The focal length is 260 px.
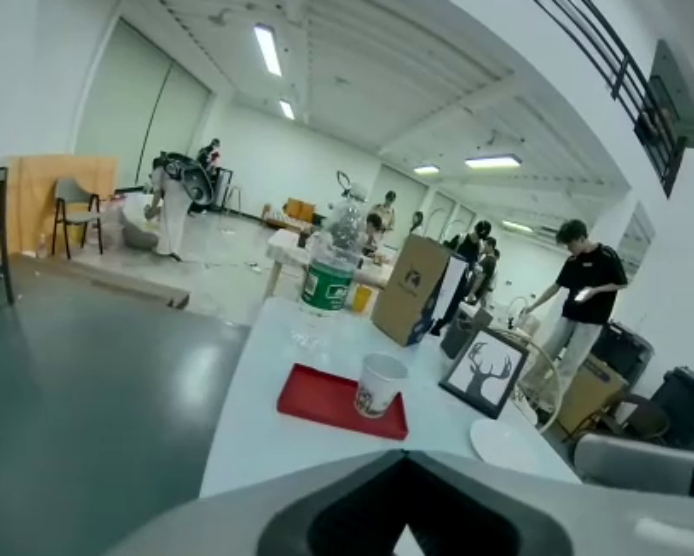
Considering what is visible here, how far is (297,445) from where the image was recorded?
277mm

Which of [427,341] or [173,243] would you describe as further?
[173,243]

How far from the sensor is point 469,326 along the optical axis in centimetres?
68.4

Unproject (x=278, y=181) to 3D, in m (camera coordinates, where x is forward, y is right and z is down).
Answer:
(5.258, -1.402, -1.955)

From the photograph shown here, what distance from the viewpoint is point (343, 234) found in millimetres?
461

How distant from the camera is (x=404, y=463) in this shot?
8.5cm

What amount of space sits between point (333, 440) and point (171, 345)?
1.433 metres

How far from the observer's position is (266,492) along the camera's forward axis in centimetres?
6.4

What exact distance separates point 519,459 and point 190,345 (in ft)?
5.311

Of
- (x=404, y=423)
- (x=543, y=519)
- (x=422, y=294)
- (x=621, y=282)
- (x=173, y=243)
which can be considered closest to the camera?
(x=543, y=519)

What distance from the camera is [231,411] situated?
0.976 feet

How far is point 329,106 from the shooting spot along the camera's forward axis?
164.49 inches

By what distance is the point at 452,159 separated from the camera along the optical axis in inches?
165.03

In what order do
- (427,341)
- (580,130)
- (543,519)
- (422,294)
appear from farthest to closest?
(580,130) > (427,341) > (422,294) > (543,519)

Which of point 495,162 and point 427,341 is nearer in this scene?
point 427,341

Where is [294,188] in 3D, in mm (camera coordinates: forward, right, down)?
(5293, -1091, -1819)

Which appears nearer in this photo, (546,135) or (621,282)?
(621,282)

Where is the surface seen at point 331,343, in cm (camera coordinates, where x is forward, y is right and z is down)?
(54.8, -3.6, 14.1)

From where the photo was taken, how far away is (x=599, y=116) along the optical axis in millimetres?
1289

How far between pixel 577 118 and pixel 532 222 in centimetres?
327.2

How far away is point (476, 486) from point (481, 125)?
364.4 centimetres

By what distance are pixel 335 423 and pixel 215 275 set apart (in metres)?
2.962

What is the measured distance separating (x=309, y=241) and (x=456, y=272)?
1.707 metres
